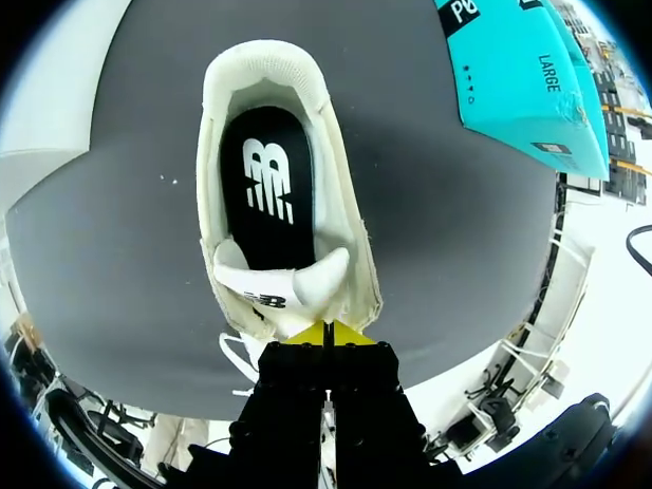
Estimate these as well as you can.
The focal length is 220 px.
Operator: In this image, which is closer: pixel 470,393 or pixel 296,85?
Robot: pixel 296,85
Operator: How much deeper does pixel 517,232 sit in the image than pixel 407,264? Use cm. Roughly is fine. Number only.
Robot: 5
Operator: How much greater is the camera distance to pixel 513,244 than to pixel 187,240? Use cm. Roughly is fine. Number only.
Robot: 11
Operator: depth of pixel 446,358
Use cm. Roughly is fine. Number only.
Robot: 32
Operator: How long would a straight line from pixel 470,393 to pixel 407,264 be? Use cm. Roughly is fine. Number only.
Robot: 328
